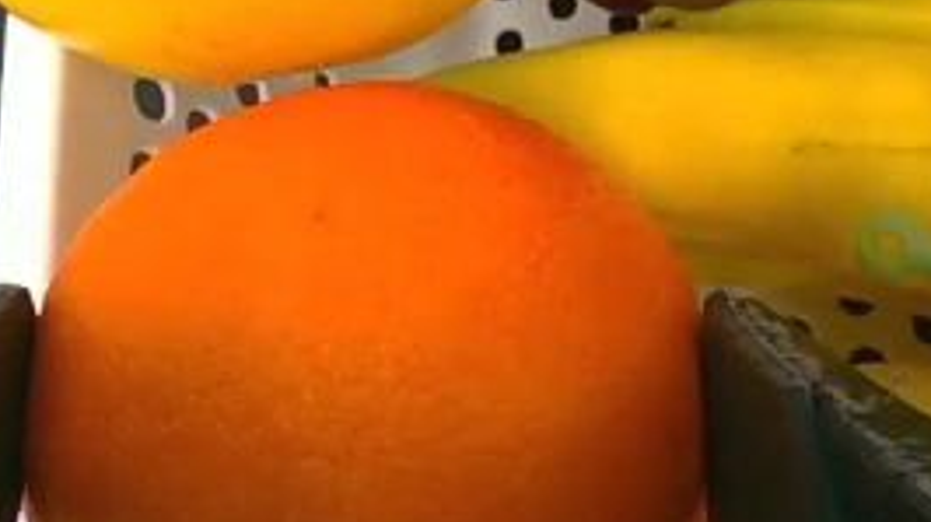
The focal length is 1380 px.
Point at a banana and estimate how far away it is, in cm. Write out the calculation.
Pixel: (761, 141)
Opposite edges: (789, 29), (789, 278)
Size in pixels = 278 - 29 = 249 px
Actual size ≈ 2.9 cm
Depth = focal length × actual size / size in pixels = 1380 × 2.9 / 249 = 16.1 cm
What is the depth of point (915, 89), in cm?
14.8
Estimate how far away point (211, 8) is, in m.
0.136
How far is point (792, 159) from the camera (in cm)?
15.0
